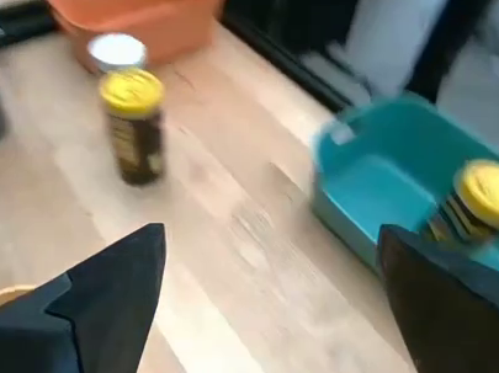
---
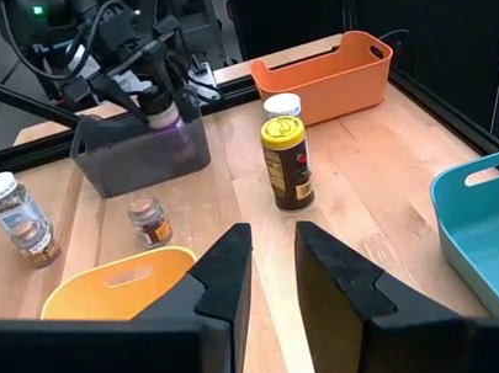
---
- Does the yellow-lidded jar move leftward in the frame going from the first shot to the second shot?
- No
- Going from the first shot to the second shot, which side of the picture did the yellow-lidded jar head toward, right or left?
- Right
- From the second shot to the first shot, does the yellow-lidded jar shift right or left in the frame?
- Left
